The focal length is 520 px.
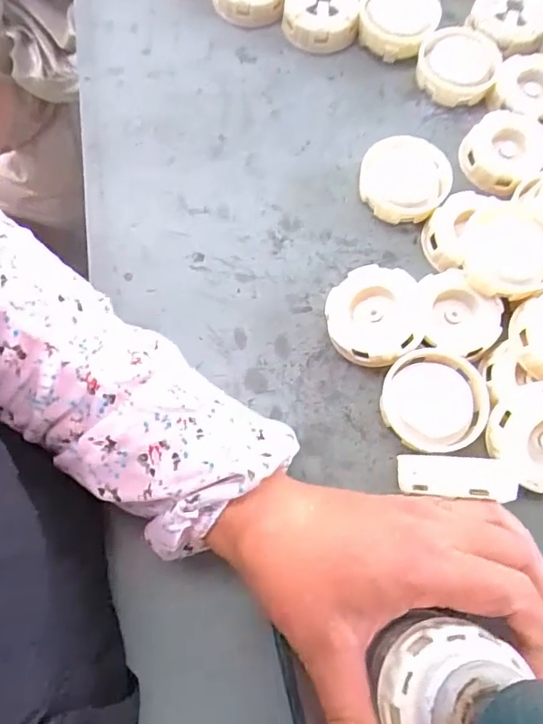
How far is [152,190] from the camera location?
15.00 inches

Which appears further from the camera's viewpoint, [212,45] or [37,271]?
[212,45]

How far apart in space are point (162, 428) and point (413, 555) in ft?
0.418

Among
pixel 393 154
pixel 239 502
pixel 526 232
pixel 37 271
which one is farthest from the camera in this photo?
pixel 393 154

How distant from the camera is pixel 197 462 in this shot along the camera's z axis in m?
0.243

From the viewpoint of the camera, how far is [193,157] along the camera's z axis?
389 mm

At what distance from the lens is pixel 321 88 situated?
0.412m

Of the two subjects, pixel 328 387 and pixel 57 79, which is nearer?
pixel 328 387

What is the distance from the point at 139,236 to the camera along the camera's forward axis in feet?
1.212

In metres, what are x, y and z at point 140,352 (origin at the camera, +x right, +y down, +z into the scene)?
(-0.069, -0.005, 0.271)

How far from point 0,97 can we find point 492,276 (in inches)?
22.33

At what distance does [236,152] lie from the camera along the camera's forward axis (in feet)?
1.292

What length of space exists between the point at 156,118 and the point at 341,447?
11.09 inches

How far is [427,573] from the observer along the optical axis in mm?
218

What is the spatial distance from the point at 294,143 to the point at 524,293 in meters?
0.201

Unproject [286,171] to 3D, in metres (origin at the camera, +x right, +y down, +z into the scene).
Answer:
(0.012, -0.145, 0.394)

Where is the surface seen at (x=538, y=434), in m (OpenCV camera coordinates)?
(0.157, 0.043, 0.305)

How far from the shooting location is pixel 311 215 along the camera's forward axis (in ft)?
1.246

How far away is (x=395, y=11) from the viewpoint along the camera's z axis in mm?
448

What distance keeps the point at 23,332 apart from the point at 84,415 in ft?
0.161

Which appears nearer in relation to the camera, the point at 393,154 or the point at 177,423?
the point at 177,423

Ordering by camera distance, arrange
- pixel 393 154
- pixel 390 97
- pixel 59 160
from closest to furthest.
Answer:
pixel 393 154
pixel 390 97
pixel 59 160

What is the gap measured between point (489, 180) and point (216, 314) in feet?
0.748
